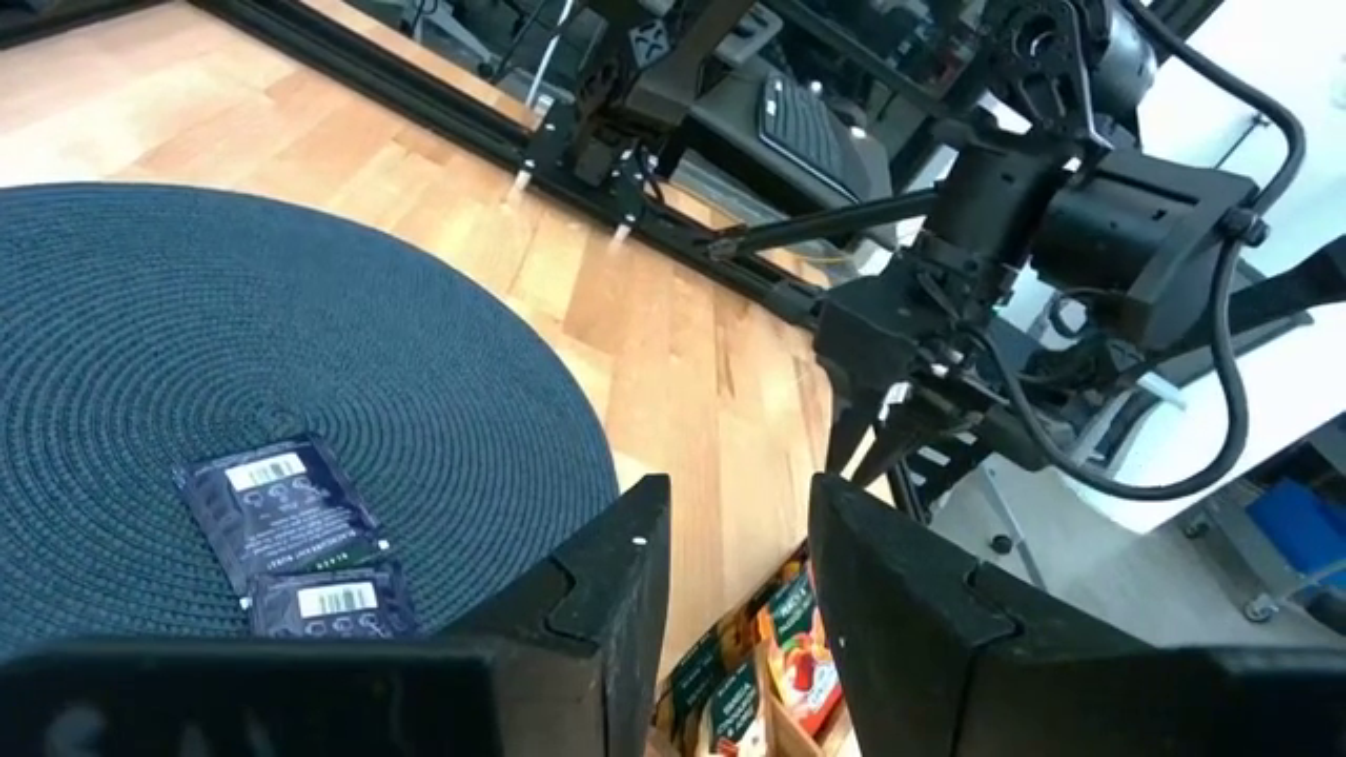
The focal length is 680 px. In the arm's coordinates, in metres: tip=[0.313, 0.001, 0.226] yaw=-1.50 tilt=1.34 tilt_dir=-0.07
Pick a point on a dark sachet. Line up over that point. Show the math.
Dark sachet: at (282, 514)
Where the gripper would land: below the image
Offset right in the image ~ -0.092 m
Offset up in the image ~ 0.142 m
Image right, in the arm's axes = (cos(yaw), sin(yaw)) = (cos(-1.50), sin(-1.50)) = (0.071, -0.997)
Image up, in the arm's axes = (-sin(yaw), cos(yaw)) = (0.997, 0.071)
Move = offset right * image right + offset up * image up = -0.092 * (0.071, -0.997) + 0.142 * (0.997, 0.071) = (0.135, 0.102) m
Target = tip + move = (0.313, 0.001) + (0.135, 0.102) = (0.448, 0.103) m
Distance to move = sqrt(0.135**2 + 0.102**2) = 0.169 m
Already lined up (within 0.02 m)? 0.169 >= 0.02, so no
